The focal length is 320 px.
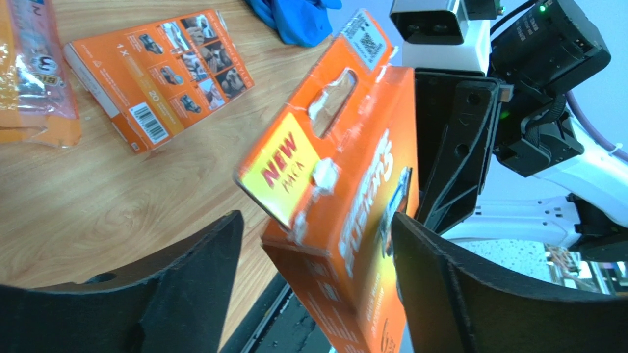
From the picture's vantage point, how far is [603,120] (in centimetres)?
61.5

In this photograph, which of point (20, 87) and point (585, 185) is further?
point (585, 185)

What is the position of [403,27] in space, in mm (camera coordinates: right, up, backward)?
(55, 99, -206)

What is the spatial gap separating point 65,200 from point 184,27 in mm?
206

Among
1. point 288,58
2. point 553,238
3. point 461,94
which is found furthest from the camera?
point 288,58

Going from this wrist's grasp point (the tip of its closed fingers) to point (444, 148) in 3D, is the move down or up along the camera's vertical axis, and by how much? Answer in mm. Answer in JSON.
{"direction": "up", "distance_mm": 39}

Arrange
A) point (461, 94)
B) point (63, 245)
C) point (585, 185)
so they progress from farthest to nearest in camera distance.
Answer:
point (585, 185)
point (63, 245)
point (461, 94)

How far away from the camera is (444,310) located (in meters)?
0.09

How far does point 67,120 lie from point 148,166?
0.07 m

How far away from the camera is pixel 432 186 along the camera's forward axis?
20.7 centimetres

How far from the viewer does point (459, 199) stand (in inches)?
9.36

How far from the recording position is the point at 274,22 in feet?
1.61

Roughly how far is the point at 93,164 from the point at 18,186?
5.0 centimetres

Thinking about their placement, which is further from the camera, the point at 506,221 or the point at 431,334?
the point at 506,221

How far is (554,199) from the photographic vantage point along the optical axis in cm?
46.5

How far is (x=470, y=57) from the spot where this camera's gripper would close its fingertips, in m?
0.14

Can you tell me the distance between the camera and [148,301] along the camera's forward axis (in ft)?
0.22

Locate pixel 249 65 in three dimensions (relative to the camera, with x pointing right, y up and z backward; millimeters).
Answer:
(-96, 160, -447)

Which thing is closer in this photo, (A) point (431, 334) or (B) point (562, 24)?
(A) point (431, 334)

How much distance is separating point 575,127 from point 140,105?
16.34 inches

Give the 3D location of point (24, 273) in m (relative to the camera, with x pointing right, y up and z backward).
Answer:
(-0.199, -0.064, -0.214)

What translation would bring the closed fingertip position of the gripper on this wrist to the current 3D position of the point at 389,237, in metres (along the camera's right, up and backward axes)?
(0.036, -0.010, -0.007)

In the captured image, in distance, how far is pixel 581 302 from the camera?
0.143 ft

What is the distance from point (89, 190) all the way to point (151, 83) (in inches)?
4.27

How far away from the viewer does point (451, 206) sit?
23.6 cm

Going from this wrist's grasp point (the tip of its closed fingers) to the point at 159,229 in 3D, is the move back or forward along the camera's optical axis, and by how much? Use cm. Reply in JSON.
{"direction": "forward", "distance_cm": 14.7}

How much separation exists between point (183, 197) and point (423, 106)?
0.799 ft
